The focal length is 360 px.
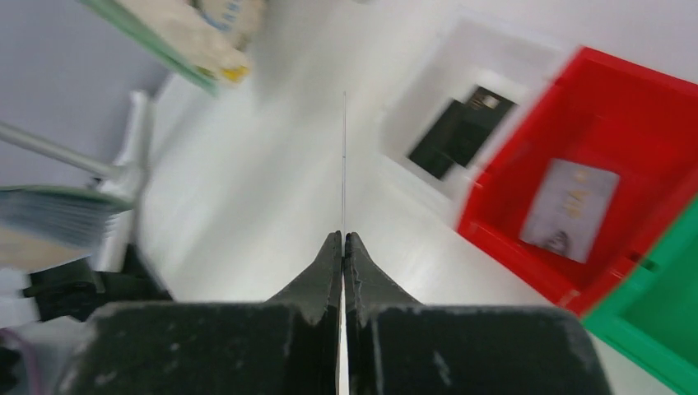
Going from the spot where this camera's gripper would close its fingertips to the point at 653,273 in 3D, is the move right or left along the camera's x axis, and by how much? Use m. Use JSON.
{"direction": "right", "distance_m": 0.198}

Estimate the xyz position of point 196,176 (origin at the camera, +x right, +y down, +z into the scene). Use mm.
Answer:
(-246, -36, 578)

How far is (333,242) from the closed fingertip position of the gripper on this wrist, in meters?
0.021

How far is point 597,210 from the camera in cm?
30.9

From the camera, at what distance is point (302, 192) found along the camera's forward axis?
0.469 m

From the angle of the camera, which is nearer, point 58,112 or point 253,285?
point 253,285

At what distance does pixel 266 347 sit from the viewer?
1.26 inches

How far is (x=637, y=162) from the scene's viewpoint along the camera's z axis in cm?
30.6

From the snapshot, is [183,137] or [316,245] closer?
[316,245]

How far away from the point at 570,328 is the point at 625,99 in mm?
339

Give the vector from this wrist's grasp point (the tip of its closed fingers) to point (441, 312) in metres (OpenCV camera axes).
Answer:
(0.011, -0.006, -0.116)

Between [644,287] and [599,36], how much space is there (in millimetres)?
258

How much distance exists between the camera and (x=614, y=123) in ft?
1.053

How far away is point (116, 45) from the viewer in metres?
0.641

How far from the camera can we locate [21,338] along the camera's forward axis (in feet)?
2.246

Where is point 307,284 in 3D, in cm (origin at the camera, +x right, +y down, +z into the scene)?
(-1.0, 2.2, 9.0)

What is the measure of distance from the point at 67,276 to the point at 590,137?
24.38 inches

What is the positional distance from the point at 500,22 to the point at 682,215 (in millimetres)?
207

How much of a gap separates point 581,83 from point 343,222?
0.271m

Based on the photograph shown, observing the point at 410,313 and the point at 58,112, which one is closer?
the point at 410,313

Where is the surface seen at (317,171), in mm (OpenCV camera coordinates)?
(-39, -36, 467)

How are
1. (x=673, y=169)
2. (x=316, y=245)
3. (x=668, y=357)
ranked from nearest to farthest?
1. (x=668, y=357)
2. (x=673, y=169)
3. (x=316, y=245)

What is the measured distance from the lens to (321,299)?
79 mm

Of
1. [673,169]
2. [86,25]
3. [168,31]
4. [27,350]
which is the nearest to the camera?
[673,169]

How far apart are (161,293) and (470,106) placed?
50.9cm

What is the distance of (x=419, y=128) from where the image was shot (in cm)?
41.5

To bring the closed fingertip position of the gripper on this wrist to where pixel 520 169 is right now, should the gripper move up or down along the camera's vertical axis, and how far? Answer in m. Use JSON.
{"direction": "up", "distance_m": 0.043}
